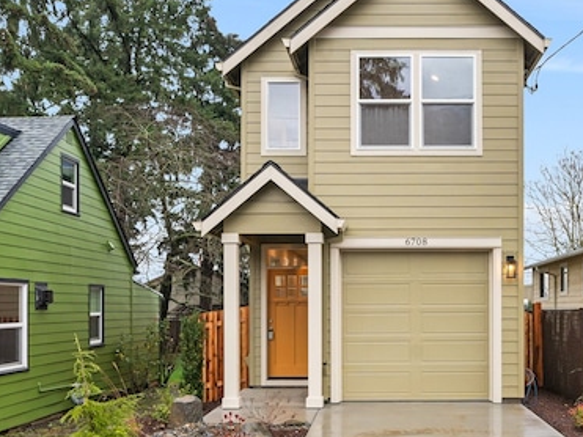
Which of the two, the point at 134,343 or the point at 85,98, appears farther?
the point at 85,98

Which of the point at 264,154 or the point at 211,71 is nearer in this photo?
the point at 264,154

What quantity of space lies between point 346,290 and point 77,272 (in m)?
5.66

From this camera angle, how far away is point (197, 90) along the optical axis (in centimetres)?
2755

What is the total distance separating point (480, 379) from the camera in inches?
427

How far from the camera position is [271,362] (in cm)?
1225

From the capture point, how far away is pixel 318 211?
10406 mm

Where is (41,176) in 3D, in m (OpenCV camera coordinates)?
(-4.10, -0.69, 12.60)

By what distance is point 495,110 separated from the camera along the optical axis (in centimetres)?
1080

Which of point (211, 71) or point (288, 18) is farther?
point (211, 71)

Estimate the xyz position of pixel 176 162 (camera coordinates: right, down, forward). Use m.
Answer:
(-3.21, -1.59, 21.15)

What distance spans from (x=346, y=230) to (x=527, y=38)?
3972mm

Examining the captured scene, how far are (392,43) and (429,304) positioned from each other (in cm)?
403

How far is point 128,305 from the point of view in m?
16.8

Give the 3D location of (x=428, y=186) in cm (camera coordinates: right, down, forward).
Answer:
(207, -49, 1090)

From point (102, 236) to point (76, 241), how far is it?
1.35m

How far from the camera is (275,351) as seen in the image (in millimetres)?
12274

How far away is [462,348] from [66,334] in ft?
22.9

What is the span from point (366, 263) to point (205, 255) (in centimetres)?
1198

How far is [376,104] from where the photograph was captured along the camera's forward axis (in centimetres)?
1105

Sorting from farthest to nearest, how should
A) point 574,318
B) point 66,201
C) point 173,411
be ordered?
point 66,201 → point 574,318 → point 173,411

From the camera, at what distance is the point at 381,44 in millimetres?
11041

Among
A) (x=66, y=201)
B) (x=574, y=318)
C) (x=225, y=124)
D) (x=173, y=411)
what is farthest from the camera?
(x=225, y=124)
